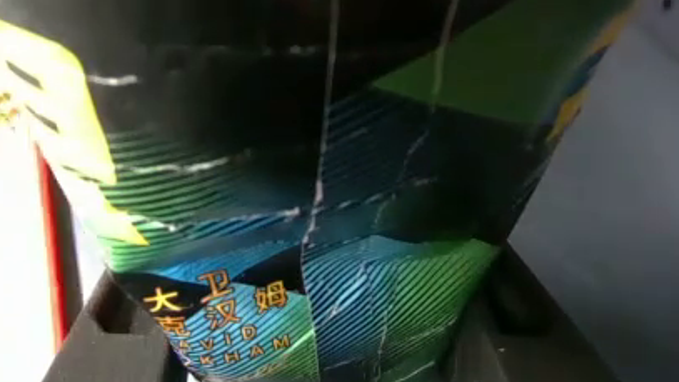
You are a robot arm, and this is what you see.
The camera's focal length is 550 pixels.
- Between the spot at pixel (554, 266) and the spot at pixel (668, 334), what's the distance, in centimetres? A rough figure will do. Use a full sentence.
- The spot at pixel (668, 334) lies at a distance from the spot at pixel (554, 266) of about 4 centimetres.
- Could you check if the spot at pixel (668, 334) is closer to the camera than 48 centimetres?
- yes
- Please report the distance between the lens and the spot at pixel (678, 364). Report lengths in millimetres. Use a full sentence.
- The z-distance from the camera to the spot at pixel (678, 364) is 209 millimetres.
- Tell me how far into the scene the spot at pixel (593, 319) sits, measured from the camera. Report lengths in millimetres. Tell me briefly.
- The spot at pixel (593, 319) sits 216 millimetres from the camera.
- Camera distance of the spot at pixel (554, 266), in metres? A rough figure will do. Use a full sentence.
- From where the picture was taken, the spot at pixel (554, 266) is about 0.23 metres away.
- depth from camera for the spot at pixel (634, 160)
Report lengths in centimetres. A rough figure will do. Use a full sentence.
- From the viewpoint of this photo, the spot at pixel (634, 160) is 26 centimetres away.
